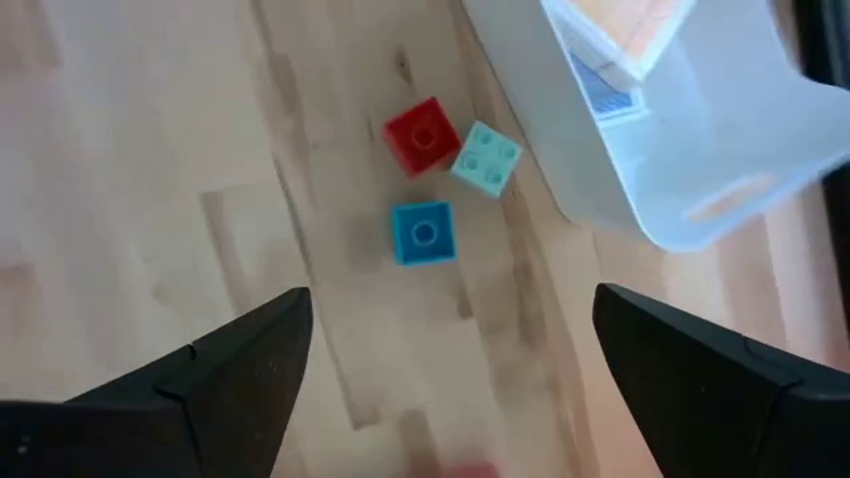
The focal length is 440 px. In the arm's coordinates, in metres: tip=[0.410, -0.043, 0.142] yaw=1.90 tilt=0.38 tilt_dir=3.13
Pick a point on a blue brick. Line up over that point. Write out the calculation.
Blue brick: at (423, 230)
Where the gripper would land: (407, 268)
Offset right in the picture ≈ 0.006 m
Offset up in the picture ≈ 0.022 m
Picture right, in the arm's axes = (cos(yaw), sin(yaw)) = (cos(1.90), sin(1.90)) = (-0.323, 0.946)
Picture up, in the arm's axes = (-sin(yaw), cos(yaw)) = (-0.946, -0.323)
Move = offset right × picture right + offset up × picture up = 0.006 × (-0.323, 0.946) + 0.022 × (-0.946, -0.323) = (-0.023, -0.001) m
Goal = tip + move = (0.410, -0.043) + (-0.023, -0.001) = (0.387, -0.044) m
Distance to move = √((-0.023)² + (-0.001)²) = 0.023 m
Lined up before the move (within 0.02 m)? 0.023 ≥ 0.02, so no
